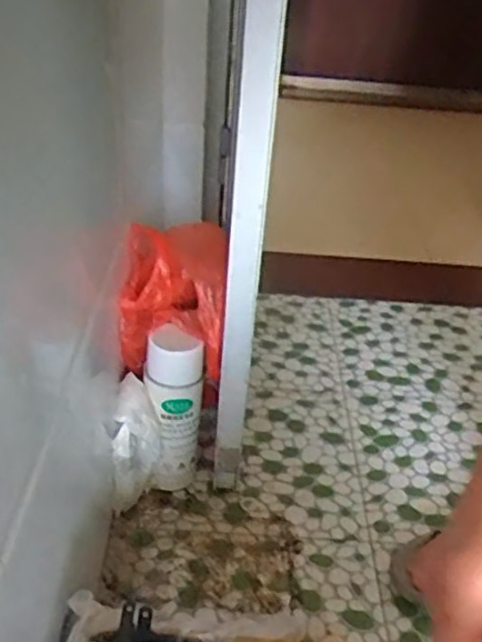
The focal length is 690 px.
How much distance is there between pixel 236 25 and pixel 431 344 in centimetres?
62.4

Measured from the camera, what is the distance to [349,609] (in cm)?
68.2

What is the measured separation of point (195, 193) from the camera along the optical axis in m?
1.280

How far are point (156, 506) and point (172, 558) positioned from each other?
0.276ft

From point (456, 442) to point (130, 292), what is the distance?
1.671 feet

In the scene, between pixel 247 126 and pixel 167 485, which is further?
pixel 167 485

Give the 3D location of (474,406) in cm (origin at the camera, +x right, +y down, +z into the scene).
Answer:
(35.6, 13.1, 104.1)

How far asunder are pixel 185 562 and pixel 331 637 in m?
0.181

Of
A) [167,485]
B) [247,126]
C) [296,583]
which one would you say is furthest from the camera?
[167,485]

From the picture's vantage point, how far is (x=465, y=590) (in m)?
0.239

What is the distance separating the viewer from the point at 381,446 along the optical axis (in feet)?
3.059

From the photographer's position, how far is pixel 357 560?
746 mm

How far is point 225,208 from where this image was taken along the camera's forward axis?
137.5 centimetres

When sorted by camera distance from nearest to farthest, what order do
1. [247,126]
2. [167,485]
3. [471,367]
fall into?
[247,126] < [167,485] < [471,367]

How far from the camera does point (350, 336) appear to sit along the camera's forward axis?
1214 mm

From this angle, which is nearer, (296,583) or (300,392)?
(296,583)

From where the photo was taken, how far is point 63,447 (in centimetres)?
76.8

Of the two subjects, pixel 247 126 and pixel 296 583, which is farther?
pixel 296 583

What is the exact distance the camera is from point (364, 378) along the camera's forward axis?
1096 mm

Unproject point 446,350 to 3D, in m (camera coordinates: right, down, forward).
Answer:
(0.355, 0.055, 1.195)

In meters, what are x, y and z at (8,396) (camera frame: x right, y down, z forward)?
(-0.250, 0.083, 0.732)

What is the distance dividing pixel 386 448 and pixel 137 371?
1.202ft

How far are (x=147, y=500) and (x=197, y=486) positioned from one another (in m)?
0.073
